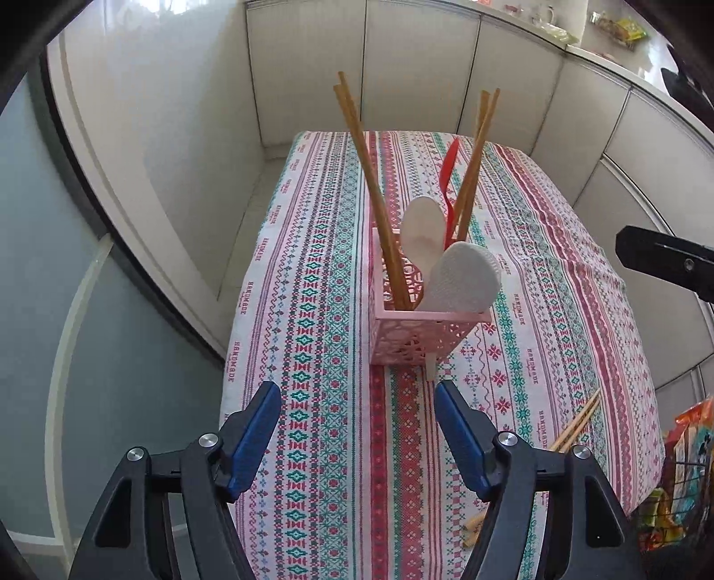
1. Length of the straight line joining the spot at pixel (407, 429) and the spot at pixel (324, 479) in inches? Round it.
About 3 inches.
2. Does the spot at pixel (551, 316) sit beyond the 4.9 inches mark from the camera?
yes
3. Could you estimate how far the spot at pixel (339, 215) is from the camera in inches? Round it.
Its depth is about 14 inches.
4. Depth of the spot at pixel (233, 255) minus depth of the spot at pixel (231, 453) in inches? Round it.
26 inches more distance.
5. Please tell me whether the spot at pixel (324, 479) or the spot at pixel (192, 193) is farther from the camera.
I think the spot at pixel (192, 193).
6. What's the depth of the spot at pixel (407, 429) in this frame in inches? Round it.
Roughly 9 inches from the viewpoint.
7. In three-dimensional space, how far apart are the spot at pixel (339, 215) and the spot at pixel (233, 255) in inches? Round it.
It's about 20 inches.
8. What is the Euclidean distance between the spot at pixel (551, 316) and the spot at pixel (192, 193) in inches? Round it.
Best guess: 27 inches.
